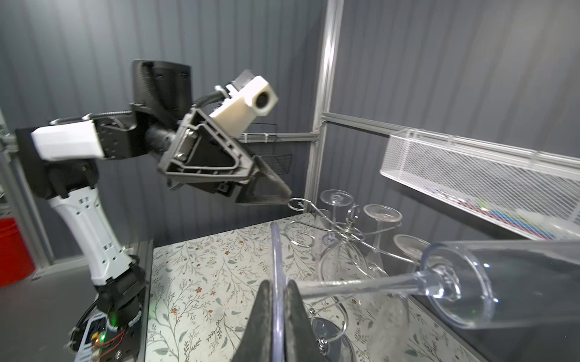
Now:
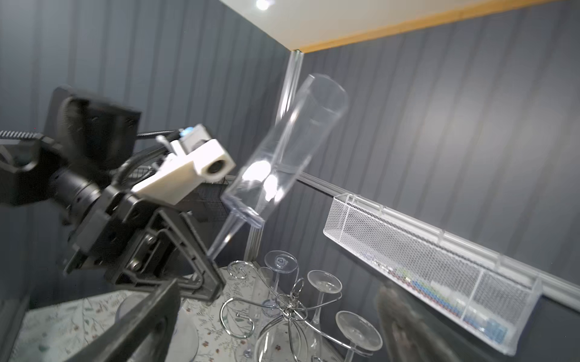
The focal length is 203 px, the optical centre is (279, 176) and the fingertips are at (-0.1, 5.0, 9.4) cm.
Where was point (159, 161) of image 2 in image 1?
[219, 105]
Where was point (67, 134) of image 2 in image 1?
[147, 93]
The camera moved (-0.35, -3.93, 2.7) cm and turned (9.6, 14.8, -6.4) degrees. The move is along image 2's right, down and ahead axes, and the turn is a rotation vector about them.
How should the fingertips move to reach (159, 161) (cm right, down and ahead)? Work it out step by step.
Same point in image 1: (219, 105)
Lens distortion: small, but non-square pixels can throw off triangulation
Estimated depth ≈ 20.0 cm
Right of the camera = (x - centre x) × depth / focal length = (159 - 279) × 20.0 / 203 = -11.8 cm
Down from the camera = (y - centre y) × depth / focal length = (161 - 176) × 20.0 / 203 = -1.5 cm
From the fingertips = (right, down, depth) - fingertips = (-11.8, -1.5, 20.0) - (-0.1, 5.0, 9.4) = (-11.7, -6.5, 10.6) cm
Would the fingertips close on that exact spot? no
